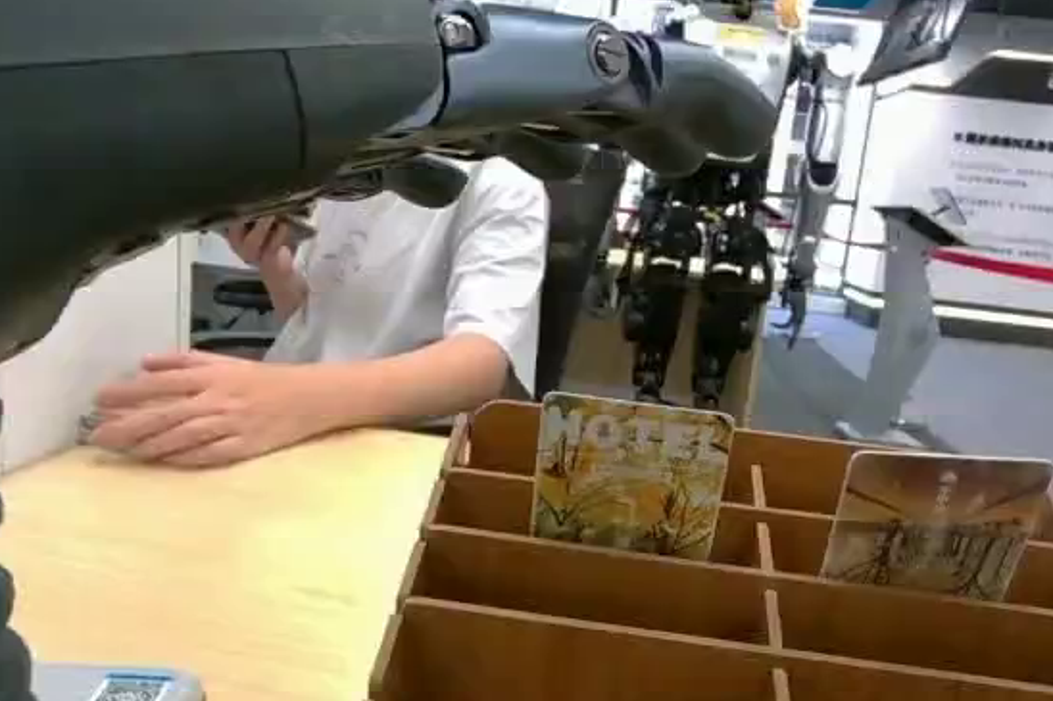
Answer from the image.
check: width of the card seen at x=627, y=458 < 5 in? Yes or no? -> yes
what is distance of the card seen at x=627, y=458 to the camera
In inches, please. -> 9.6 in
